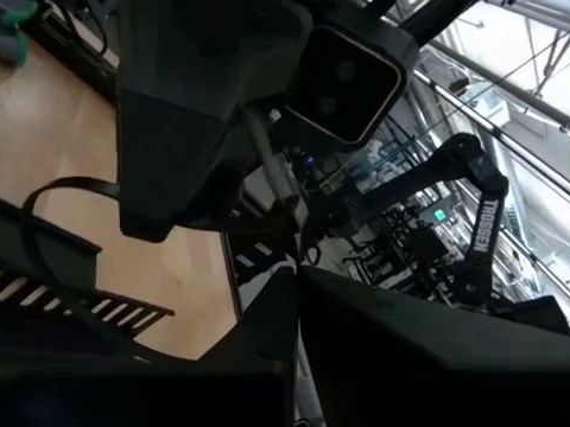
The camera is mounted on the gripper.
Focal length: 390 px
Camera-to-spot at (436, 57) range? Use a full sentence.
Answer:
Along the camera's viewing axis, the spot at (436, 57) is 4.49m out.
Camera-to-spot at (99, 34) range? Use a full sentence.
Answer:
Along the camera's viewing axis, the spot at (99, 34) is 0.57m out.
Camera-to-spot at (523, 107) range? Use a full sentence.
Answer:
Along the camera's viewing axis, the spot at (523, 107) is 3.79m out.
